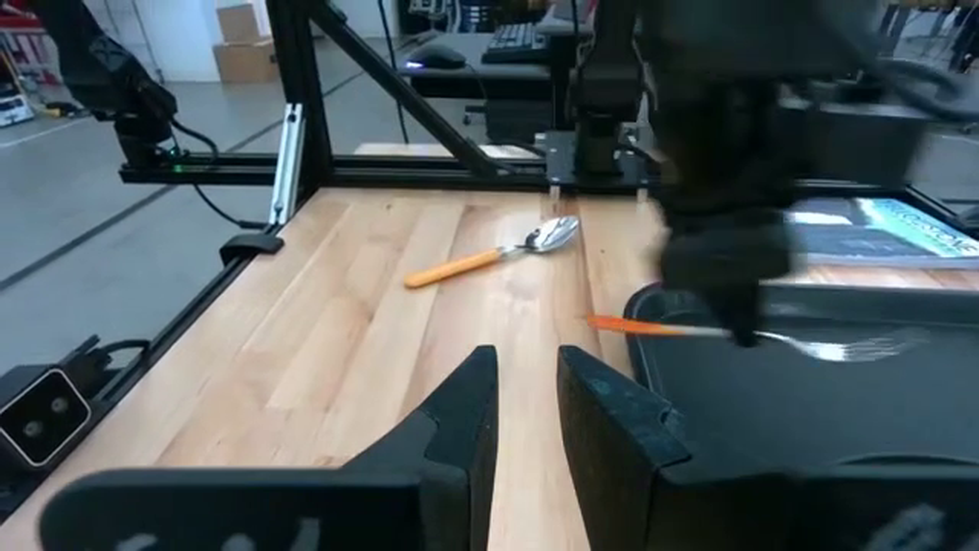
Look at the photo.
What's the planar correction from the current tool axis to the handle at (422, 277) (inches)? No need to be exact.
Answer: left 3 in, down 4 in
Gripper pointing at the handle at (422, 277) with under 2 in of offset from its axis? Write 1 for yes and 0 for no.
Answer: 0
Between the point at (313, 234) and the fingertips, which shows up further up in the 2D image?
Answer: the point at (313, 234)
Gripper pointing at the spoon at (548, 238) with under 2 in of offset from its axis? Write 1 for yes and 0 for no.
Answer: 0
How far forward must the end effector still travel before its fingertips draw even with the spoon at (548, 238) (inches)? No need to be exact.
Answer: about 16 in
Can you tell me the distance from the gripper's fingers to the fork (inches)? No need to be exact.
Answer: about 16 in
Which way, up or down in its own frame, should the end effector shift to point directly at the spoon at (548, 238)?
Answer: down
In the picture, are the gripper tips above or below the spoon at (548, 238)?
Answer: below
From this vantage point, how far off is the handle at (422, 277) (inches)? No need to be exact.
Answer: about 18 in
